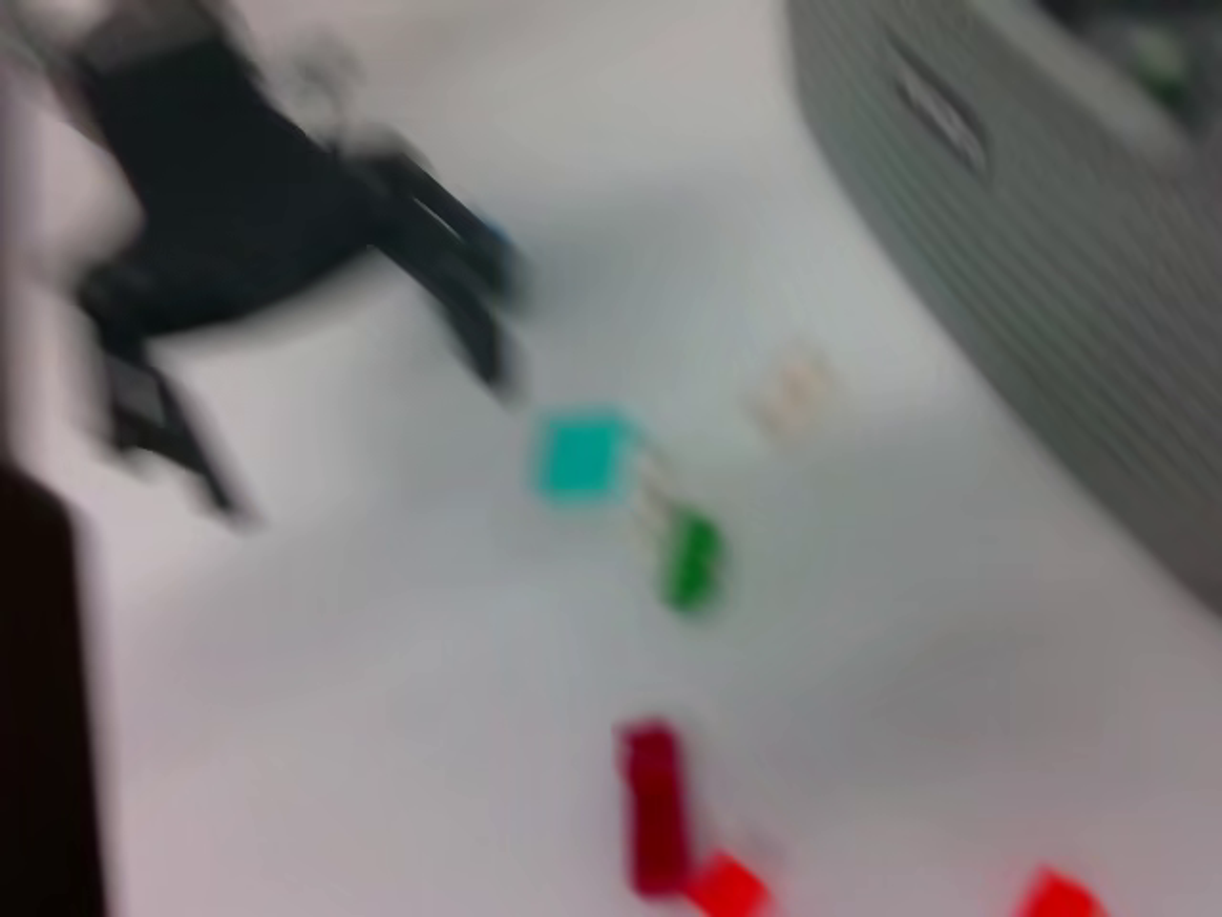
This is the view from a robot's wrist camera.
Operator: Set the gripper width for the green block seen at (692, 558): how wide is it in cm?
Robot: 1.6 centimeters
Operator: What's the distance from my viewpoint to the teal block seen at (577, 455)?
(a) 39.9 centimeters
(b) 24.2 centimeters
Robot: (a) 39.9 centimeters
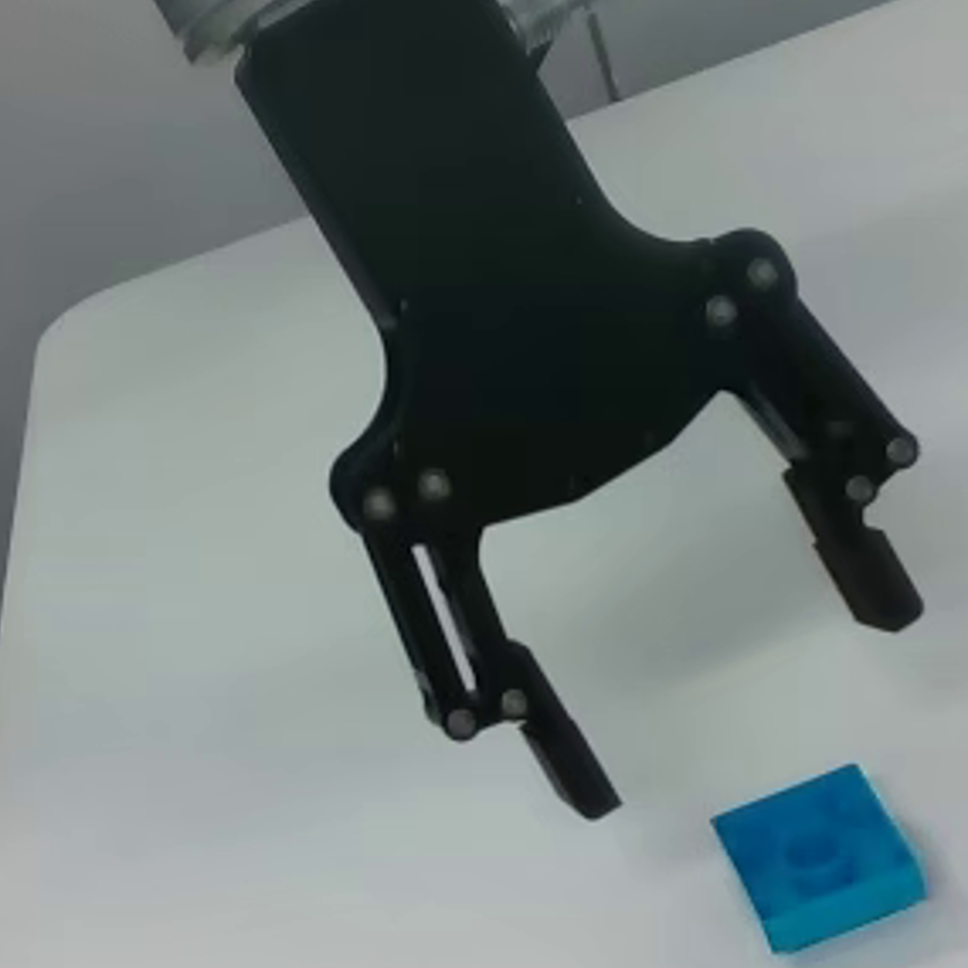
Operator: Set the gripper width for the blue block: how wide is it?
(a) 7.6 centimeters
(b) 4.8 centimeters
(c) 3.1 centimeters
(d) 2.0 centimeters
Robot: (c) 3.1 centimeters
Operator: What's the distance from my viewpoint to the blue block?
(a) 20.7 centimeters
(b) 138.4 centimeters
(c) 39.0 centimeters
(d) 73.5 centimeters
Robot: (c) 39.0 centimeters
